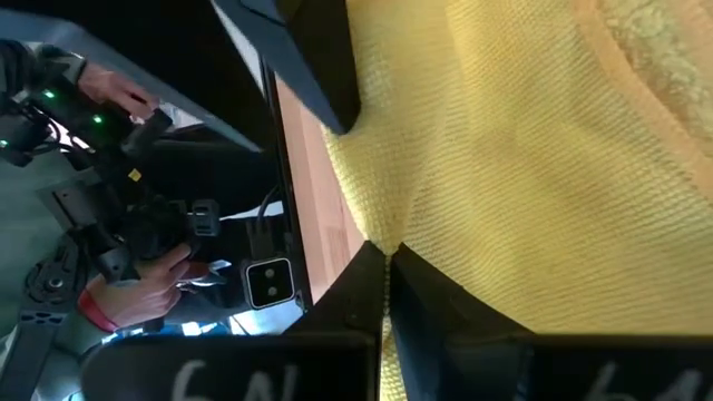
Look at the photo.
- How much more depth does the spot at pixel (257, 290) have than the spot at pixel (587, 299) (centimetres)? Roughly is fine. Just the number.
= 24
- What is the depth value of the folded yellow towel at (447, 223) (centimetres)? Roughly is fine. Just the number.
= 12
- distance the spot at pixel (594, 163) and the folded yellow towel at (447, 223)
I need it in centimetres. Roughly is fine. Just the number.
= 5
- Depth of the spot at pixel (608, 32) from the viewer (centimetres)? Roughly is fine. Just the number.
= 10
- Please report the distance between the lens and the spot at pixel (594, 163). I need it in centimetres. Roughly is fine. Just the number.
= 10
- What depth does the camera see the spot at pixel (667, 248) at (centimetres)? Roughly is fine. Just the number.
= 9
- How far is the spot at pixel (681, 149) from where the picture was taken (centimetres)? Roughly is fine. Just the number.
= 9
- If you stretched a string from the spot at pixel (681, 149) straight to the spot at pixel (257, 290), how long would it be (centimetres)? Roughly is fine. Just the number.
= 33
